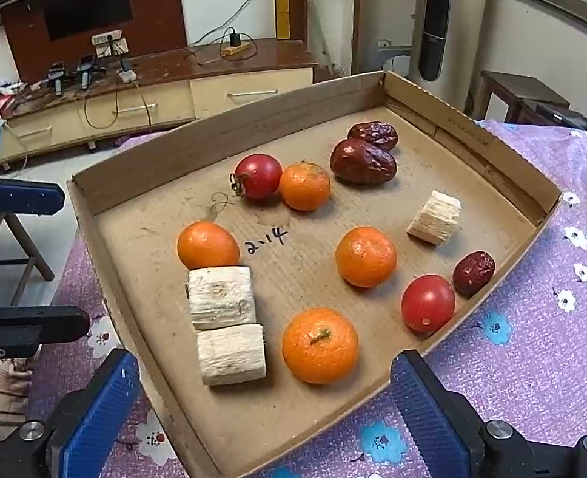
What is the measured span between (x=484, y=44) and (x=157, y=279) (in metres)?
2.187

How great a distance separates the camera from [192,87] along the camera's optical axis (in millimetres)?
1574

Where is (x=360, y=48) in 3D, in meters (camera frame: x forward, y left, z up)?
(1.932, -0.401, 1.089)

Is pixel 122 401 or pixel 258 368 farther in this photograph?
pixel 258 368

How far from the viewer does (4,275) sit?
107.9cm

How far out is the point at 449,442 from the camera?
0.236ft

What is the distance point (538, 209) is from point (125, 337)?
0.301 m

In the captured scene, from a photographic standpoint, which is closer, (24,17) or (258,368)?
(258,368)

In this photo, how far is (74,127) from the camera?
1563 millimetres

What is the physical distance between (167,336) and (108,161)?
0.124 meters

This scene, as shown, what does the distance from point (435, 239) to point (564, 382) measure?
128 mm

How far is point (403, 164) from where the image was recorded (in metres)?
0.292

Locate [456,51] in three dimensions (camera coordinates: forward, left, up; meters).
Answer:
(1.609, -0.850, 0.956)

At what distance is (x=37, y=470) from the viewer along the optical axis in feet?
0.169

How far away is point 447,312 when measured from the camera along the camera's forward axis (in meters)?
0.180

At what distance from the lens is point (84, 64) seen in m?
1.524

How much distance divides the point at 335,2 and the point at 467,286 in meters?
2.003

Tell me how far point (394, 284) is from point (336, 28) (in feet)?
6.630

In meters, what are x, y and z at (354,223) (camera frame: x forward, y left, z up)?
(0.244, -0.040, 0.010)

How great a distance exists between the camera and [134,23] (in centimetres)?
163.9

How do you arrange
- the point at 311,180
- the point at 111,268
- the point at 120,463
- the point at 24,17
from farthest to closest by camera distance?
the point at 24,17, the point at 311,180, the point at 111,268, the point at 120,463

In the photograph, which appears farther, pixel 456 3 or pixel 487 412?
pixel 456 3

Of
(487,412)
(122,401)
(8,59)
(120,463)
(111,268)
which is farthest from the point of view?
(8,59)
